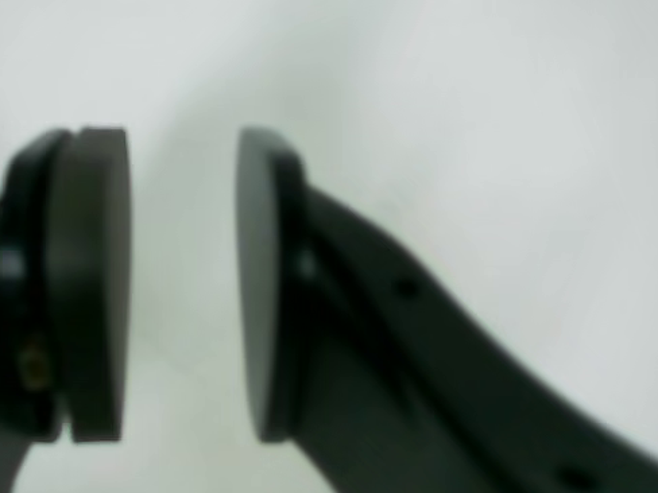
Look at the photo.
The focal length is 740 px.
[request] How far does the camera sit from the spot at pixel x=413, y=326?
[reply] approx. 3.0 inches
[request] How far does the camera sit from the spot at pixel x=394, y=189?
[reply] approx. 11.0 inches
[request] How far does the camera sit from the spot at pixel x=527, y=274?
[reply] approx. 11.2 inches
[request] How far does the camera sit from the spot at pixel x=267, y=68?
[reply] approx. 10.8 inches
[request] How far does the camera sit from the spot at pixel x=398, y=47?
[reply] approx. 11.6 inches
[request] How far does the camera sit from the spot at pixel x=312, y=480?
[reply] approx. 9.6 inches
